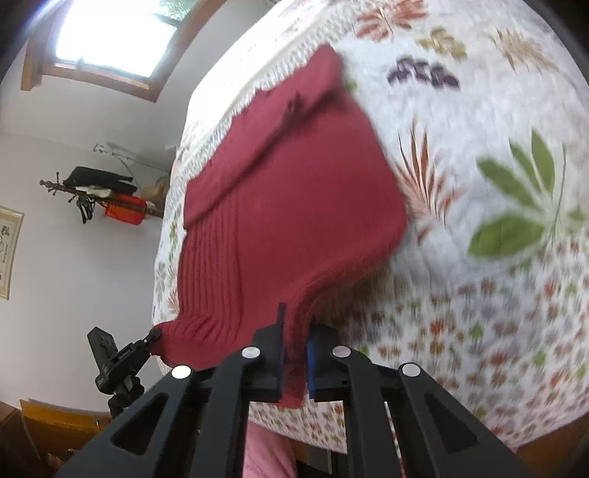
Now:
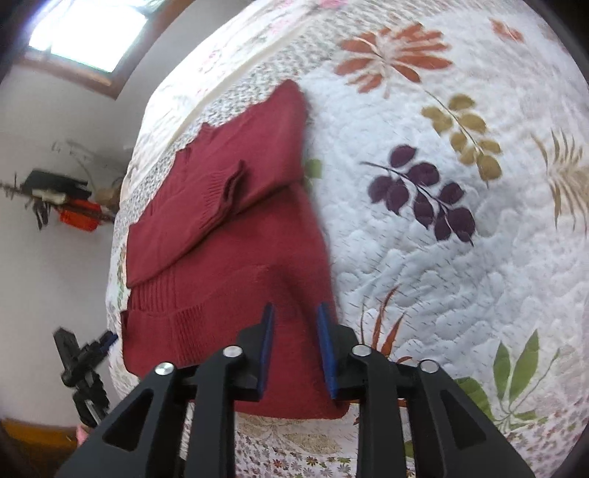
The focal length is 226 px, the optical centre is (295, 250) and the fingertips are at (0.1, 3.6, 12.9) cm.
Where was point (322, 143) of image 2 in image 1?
[355, 73]
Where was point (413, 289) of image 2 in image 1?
[428, 114]
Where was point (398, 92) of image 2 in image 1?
[399, 37]
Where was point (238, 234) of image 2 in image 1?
[301, 134]
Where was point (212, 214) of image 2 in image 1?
[277, 126]
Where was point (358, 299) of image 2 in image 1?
[394, 133]
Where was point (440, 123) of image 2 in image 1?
[426, 44]
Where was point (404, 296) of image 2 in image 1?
[424, 121]
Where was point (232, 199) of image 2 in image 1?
[294, 111]
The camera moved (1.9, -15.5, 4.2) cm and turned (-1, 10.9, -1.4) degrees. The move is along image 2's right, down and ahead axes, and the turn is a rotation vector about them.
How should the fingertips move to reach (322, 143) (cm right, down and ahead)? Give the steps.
Match in image 1: (355, 73)
Lens distortion: too large to triangulate
Depth ≈ 21.9 cm
Right of the camera ≈ 2.9 cm
Down from the camera ≈ -11.3 cm
Offset = (right, down, depth) − fingertips = (2.9, -11.3, 21.9) − (0.1, 3.6, 12.9) = (2.8, -14.9, 9.0) cm
Would the fingertips close on that exact spot? no
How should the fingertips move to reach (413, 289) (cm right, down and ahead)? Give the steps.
Match in image 1: (428, 114)
Lens distortion: too large to triangulate
Depth ≈ 13.7 cm
Right of the camera ≈ 8.1 cm
Down from the camera ≈ 2.6 cm
Offset = (right, down, depth) − fingertips = (8.1, 2.6, 13.7) − (0.1, 3.6, 12.9) = (8.0, -1.0, 0.8) cm
Would the fingertips close on that exact spot? no
